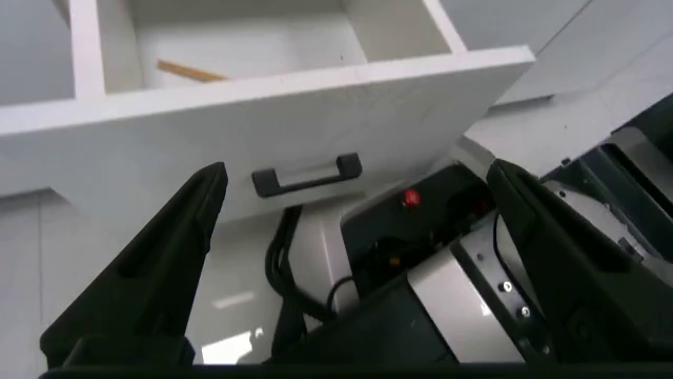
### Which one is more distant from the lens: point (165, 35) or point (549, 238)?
point (165, 35)

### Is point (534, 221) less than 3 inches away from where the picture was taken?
no

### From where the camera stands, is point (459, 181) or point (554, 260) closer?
point (554, 260)

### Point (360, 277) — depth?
~19.5 inches

